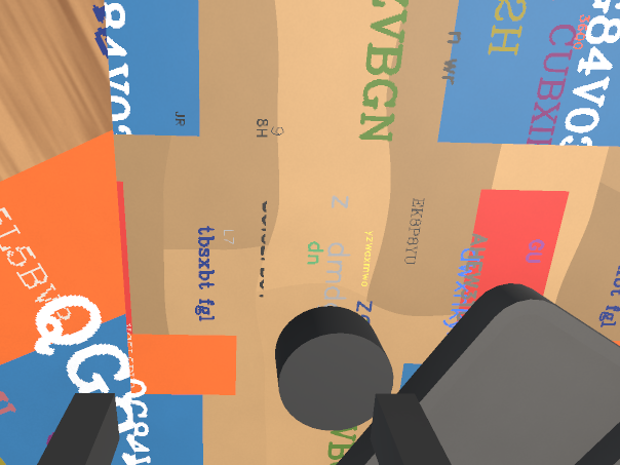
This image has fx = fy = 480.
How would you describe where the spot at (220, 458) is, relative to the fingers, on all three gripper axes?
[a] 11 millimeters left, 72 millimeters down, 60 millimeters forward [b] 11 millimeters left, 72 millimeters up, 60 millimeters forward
[a] 11 millimeters left, 72 millimeters down, 60 millimeters forward
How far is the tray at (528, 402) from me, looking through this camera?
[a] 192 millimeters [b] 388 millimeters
[a] 192 millimeters
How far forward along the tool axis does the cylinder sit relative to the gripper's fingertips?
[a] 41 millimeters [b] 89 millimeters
[a] 41 millimeters
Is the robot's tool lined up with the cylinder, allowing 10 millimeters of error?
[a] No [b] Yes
[a] No
